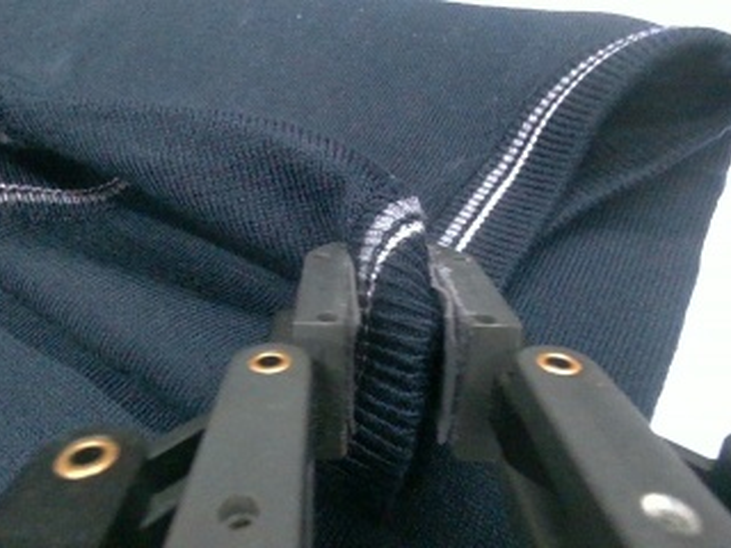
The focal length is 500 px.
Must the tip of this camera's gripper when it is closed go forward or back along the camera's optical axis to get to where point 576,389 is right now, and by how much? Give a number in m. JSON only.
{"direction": "back", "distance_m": 0.048}

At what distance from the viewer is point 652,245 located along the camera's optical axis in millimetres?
146

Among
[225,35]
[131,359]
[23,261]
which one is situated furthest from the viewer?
[225,35]

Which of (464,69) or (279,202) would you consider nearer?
(279,202)

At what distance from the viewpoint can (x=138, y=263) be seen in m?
0.156

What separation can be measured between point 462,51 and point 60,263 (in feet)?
0.495

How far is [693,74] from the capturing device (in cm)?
15.7

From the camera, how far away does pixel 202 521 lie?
0.046 m

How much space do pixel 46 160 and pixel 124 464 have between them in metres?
0.155

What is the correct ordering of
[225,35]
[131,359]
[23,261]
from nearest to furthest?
1. [131,359]
2. [23,261]
3. [225,35]

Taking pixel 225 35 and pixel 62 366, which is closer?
pixel 62 366

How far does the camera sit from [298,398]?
6.2cm

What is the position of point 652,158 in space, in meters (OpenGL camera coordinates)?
(0.091, 0.037, -0.161)

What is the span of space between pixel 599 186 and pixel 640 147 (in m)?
0.027

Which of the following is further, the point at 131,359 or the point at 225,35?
the point at 225,35

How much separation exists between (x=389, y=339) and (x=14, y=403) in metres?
0.099

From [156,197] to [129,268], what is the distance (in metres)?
0.027

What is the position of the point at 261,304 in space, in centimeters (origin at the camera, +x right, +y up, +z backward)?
(-3.0, -0.9, -13.9)

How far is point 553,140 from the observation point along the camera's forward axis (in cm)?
13.2

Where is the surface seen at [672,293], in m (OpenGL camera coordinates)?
(0.080, -0.005, -0.133)

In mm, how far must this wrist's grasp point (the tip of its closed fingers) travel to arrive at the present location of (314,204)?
34

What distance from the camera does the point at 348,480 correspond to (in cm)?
9.2

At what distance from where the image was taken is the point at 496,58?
0.161 metres

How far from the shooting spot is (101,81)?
19.9 cm

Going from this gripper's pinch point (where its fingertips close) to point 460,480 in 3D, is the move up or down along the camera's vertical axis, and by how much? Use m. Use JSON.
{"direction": "down", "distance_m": 0.033}

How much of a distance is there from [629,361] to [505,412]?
55mm

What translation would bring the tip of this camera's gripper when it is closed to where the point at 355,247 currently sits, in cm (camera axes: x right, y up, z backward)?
(-0.7, 1.2, 1.0)
